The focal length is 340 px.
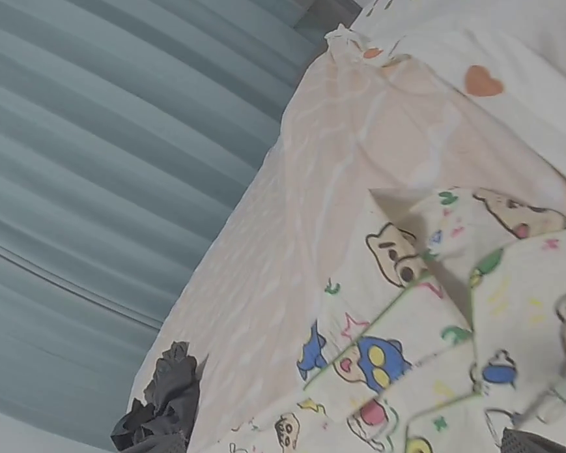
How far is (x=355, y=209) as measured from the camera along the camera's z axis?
23.1 centimetres

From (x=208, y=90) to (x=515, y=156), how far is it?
4.430 feet

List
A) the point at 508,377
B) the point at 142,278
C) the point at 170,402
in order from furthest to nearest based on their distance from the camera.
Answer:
1. the point at 142,278
2. the point at 170,402
3. the point at 508,377

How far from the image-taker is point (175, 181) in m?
1.458

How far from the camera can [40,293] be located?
5.274ft

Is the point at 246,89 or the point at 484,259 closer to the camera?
the point at 484,259

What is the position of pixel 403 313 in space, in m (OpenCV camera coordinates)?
(0.069, 0.050, 0.181)

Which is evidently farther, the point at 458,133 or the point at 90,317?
the point at 90,317

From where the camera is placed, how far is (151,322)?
68.41 inches

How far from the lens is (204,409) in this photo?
0.556 m

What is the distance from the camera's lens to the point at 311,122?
0.425m

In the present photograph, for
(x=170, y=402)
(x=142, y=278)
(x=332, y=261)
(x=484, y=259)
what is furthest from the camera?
(x=142, y=278)

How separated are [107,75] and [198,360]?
1158mm

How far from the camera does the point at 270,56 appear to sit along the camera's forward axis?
136.4cm

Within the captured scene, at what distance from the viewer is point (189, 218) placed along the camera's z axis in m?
1.535

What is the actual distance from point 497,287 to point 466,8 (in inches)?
8.00

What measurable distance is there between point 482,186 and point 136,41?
56.87 inches

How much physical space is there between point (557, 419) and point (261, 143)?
4.656 ft

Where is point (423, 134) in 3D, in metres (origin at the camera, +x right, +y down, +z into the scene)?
(0.085, -0.059, 0.195)

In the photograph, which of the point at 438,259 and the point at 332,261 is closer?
the point at 438,259

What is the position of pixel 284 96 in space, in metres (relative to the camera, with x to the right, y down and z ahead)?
(-0.003, -0.563, 1.434)

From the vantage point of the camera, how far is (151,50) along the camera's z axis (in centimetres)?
123.7

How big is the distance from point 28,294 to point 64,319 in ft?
0.774
